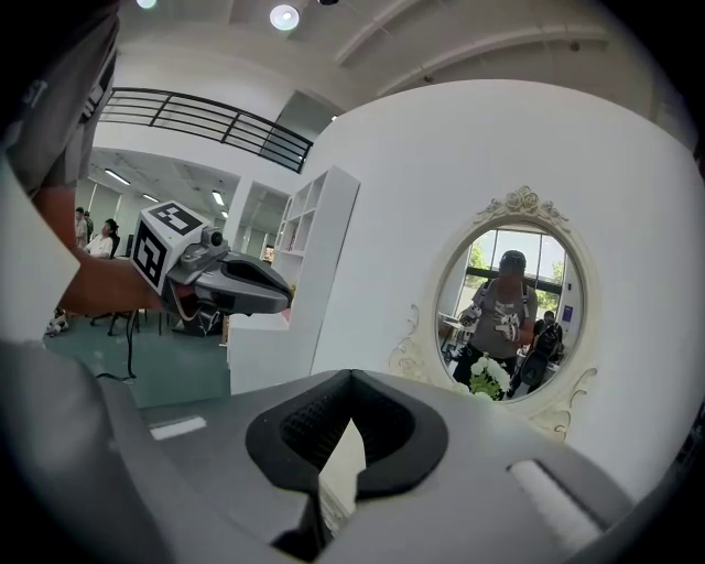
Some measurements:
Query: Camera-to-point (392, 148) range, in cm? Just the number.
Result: 91.5
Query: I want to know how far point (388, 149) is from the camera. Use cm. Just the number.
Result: 94.8
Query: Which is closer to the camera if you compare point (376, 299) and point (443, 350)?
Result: point (443, 350)
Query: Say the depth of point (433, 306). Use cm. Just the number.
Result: 56.2
